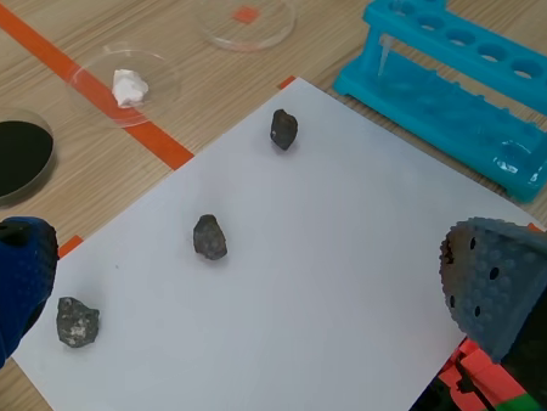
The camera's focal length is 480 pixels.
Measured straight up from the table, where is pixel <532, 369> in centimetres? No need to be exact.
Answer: 18
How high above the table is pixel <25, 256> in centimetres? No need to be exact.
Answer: 18
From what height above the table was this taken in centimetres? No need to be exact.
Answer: 27
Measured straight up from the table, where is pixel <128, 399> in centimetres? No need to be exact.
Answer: 0
